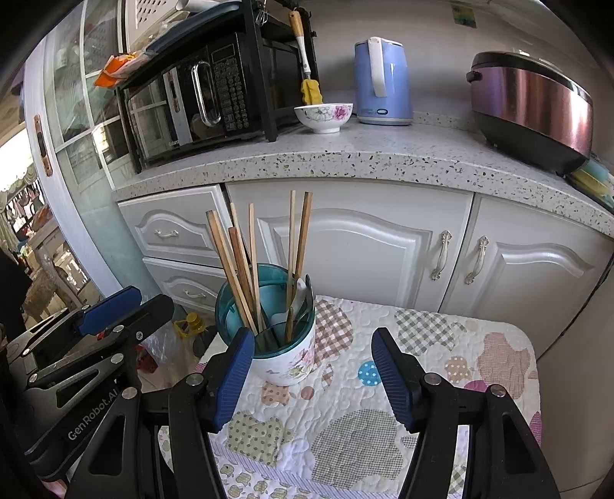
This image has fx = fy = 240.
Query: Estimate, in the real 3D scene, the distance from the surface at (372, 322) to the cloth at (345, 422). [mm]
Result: about 175 millimeters
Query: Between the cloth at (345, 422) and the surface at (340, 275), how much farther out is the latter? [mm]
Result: about 216 millimeters
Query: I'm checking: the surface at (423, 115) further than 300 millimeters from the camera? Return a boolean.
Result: true
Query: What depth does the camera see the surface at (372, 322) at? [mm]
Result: about 385 millimeters
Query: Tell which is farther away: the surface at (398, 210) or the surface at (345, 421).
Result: the surface at (398, 210)
